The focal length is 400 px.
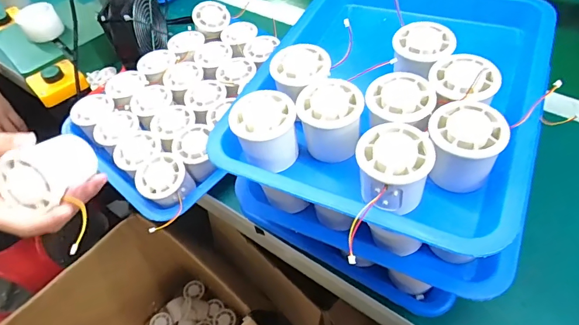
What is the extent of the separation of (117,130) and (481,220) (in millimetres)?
440

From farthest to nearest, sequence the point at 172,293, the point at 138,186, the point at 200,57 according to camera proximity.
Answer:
the point at 172,293, the point at 200,57, the point at 138,186

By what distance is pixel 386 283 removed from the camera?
0.400 meters

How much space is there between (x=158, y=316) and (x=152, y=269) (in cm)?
15.4

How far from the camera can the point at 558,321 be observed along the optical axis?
389 mm

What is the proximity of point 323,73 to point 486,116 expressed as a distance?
0.145 metres

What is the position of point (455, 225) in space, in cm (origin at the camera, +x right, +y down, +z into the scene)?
(13.1, 5.0, 31.2)

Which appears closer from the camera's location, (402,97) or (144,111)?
(402,97)

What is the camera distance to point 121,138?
511mm

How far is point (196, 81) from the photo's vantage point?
0.564 m

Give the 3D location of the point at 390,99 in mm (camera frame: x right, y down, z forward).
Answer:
(86, -54, 331)

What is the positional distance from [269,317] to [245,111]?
867 millimetres

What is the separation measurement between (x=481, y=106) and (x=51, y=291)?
35.25 inches

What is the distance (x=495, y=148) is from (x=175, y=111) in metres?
0.391

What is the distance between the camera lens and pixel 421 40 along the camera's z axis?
371mm

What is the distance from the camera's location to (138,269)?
100.1 cm

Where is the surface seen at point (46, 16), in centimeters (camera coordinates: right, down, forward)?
(-39.7, -24.1, 65.6)

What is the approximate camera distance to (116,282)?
96.9 centimetres

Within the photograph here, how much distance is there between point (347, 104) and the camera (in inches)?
13.25

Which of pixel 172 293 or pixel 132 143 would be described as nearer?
pixel 132 143

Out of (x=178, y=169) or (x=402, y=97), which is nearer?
(x=402, y=97)

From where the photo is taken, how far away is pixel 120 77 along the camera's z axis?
580 millimetres

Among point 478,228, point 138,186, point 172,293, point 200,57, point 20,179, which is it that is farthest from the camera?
point 172,293
